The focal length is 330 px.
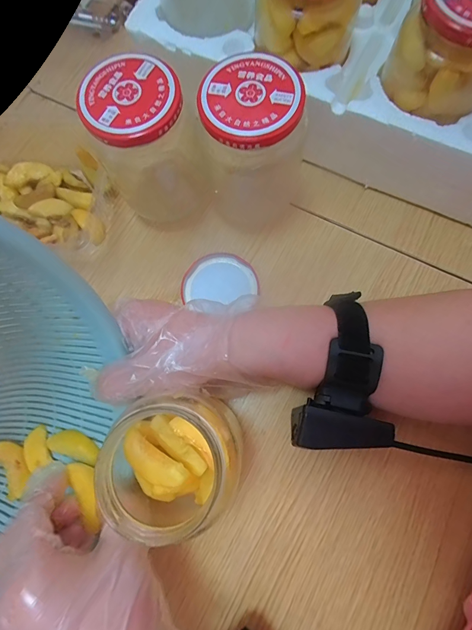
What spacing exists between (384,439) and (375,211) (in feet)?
0.70

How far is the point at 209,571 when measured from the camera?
0.26 m

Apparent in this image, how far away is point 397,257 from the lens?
0.32 metres

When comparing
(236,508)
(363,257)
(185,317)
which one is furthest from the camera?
(363,257)

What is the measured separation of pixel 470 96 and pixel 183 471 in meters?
0.35

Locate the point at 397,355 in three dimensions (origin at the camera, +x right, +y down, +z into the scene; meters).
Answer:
(0.110, 0.027, 0.226)

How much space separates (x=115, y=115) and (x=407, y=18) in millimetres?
224

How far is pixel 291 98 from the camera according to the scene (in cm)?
21.7

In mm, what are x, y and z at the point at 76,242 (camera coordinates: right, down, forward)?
(-158, -72, 329)

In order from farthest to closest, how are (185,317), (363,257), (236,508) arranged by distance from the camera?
1. (363,257)
2. (236,508)
3. (185,317)

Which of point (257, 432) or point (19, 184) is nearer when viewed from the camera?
point (257, 432)

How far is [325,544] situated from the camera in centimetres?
26.4

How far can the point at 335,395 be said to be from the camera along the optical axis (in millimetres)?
242

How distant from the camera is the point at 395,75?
263 mm

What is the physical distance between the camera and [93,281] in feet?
1.06

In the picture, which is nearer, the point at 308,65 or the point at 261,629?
the point at 261,629

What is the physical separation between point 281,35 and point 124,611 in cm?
40.6

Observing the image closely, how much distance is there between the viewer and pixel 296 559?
10.35 inches

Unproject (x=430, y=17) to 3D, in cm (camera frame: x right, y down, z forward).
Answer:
(13.0, -19.8, 22.1)

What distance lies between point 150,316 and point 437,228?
282mm

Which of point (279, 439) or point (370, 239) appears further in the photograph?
point (370, 239)

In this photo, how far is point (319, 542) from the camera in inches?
10.42

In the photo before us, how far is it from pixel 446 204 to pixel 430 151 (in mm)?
62
